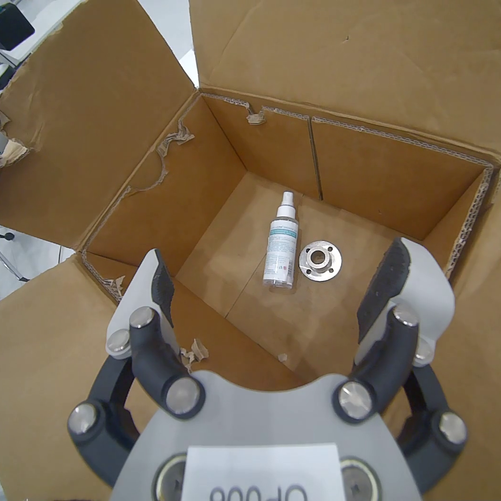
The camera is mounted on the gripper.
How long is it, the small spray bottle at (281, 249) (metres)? 0.140 metres.
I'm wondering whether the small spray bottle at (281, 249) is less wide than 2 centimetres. No.
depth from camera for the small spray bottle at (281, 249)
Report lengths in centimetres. 29.7 centimetres.
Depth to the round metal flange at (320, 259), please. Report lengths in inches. 12.3 inches.
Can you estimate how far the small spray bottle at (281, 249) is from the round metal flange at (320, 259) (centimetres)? 5.8 centimetres.
